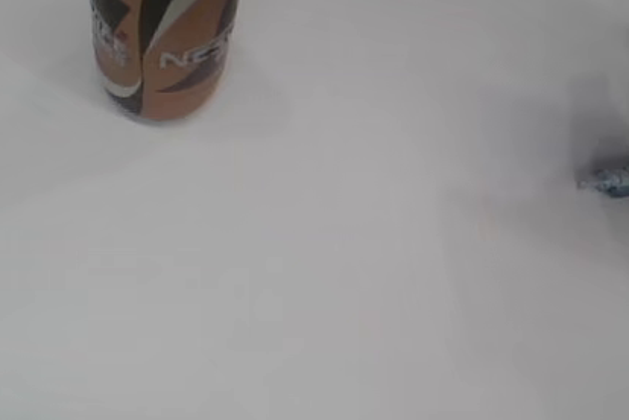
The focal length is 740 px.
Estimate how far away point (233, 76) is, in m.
0.36
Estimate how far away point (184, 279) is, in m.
0.34
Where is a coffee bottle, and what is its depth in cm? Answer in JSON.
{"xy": [163, 26], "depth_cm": 27.5}
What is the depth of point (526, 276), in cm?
37.4
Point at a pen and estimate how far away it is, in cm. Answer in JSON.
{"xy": [623, 178], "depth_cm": 38.5}
